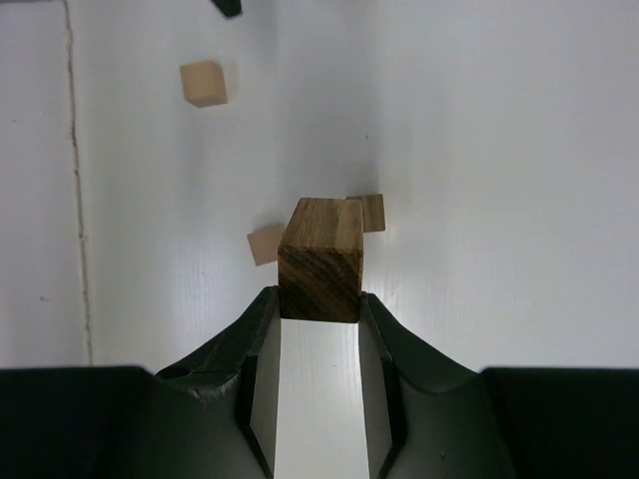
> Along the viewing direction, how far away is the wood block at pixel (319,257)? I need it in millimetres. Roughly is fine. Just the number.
133
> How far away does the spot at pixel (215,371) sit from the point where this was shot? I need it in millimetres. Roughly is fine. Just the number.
75
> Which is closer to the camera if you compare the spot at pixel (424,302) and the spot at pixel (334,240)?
spot at pixel (334,240)
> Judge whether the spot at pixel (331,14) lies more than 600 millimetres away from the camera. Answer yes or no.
No.
